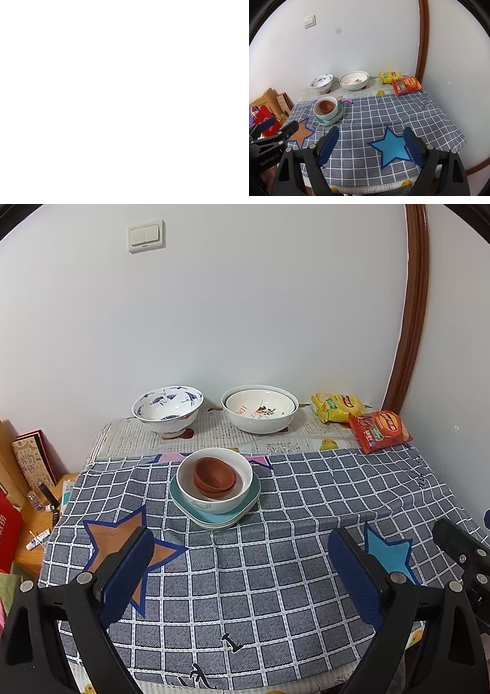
Of the point at x=353, y=149 and the point at x=421, y=103, nearest the camera position is the point at x=353, y=149.
Along the camera's viewing axis, the blue-patterned bowl at x=321, y=82 is 24.7in out.
Comparing the point at x=367, y=67 with the blue star at x=391, y=147, the nearer to the camera is the blue star at x=391, y=147.
From the blue-patterned bowl at x=321, y=82 to the blue star at x=391, y=147 it is 25.4in.
The estimated distance from the point at x=339, y=72 to the point at x=353, y=149 is 22.0in.
From where the picture was taken, the point at x=428, y=102 is about 18.0in away.
From the camera's viewpoint, the farther of the point at x=383, y=124 and the point at x=343, y=95 is the point at x=343, y=95.
